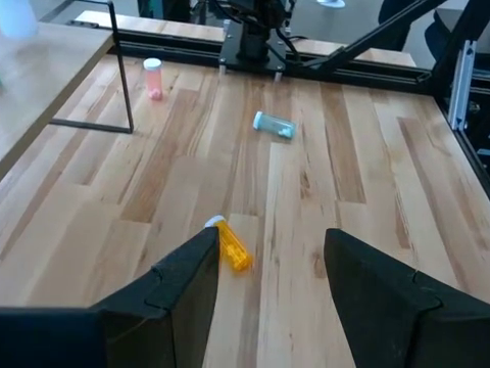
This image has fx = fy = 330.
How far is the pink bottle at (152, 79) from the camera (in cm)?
50.7
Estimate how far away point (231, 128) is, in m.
0.510
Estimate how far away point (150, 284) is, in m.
0.067
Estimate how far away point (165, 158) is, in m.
0.452
